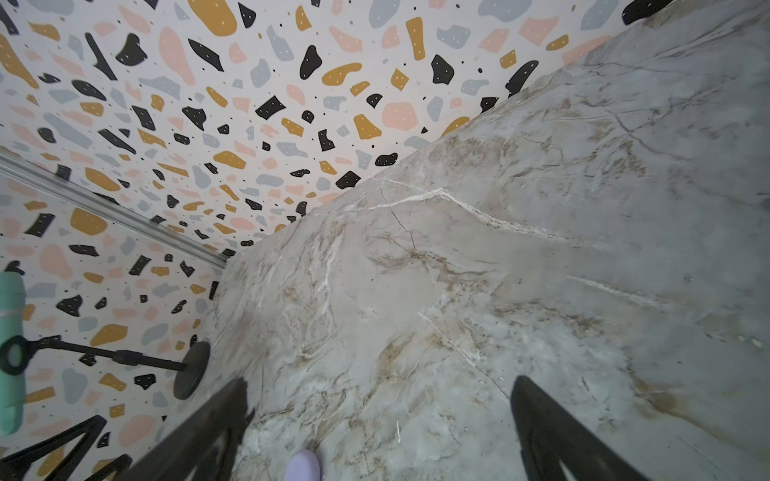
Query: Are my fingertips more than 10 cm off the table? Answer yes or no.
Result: yes
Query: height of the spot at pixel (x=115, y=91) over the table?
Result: Relative to the table, the height of the spot at pixel (x=115, y=91) is 36.6 cm.
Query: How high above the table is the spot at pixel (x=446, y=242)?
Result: The spot at pixel (x=446, y=242) is 0.0 cm above the table.
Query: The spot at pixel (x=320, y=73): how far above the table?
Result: Relative to the table, the height of the spot at pixel (x=320, y=73) is 18.3 cm.
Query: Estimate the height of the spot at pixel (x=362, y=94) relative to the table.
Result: The spot at pixel (x=362, y=94) is 12.0 cm above the table.
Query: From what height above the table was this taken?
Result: The camera is 28.3 cm above the table.
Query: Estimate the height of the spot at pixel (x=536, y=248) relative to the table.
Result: Measured up from the table, the spot at pixel (x=536, y=248) is at 0.0 cm.
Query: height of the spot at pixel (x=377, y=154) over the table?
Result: Measured up from the table, the spot at pixel (x=377, y=154) is at 1.7 cm.
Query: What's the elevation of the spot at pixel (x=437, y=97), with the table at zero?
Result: The spot at pixel (x=437, y=97) is 4.7 cm above the table.
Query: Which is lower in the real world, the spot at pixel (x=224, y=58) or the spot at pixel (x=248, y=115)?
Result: The one that's lower is the spot at pixel (x=248, y=115).
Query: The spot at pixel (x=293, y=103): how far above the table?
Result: The spot at pixel (x=293, y=103) is 17.7 cm above the table.
